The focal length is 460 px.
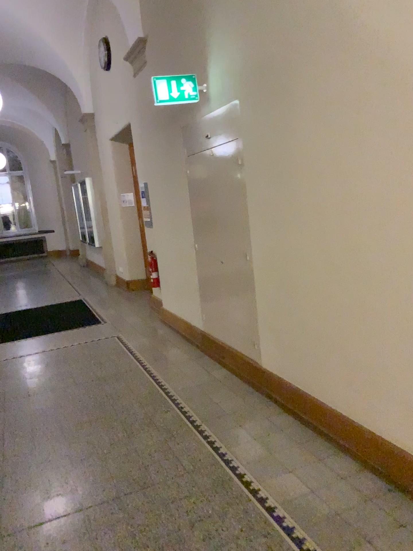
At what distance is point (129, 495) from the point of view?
2488 millimetres

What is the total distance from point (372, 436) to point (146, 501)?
1.25m

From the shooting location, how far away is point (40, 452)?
302cm

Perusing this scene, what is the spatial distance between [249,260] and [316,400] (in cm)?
112

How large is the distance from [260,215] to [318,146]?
0.80 metres

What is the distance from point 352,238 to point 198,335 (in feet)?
8.68

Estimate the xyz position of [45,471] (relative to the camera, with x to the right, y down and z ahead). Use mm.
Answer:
(-981, 1234, 2793)

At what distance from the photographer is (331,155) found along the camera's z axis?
2.41 metres

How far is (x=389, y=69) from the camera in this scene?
1.97m

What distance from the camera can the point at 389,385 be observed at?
7.50ft

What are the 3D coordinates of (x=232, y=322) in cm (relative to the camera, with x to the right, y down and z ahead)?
(23, 46, 393)

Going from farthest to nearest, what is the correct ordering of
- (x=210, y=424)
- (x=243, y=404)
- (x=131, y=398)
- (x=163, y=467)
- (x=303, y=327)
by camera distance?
(x=131, y=398) → (x=243, y=404) → (x=210, y=424) → (x=303, y=327) → (x=163, y=467)

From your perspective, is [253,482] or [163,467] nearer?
[253,482]

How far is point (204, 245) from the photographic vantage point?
14.0ft

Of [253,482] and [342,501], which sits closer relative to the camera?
[342,501]

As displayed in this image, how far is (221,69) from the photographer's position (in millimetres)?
3406

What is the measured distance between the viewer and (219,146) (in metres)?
3.65

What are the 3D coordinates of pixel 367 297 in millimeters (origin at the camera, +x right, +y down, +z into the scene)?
(830, 141, 2336)

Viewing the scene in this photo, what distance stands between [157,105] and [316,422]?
2.70 meters

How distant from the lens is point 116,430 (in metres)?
3.21

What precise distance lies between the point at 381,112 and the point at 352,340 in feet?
3.88

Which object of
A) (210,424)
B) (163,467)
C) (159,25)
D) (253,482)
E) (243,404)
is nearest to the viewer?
(253,482)

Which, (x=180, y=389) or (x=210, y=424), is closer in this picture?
(x=210, y=424)
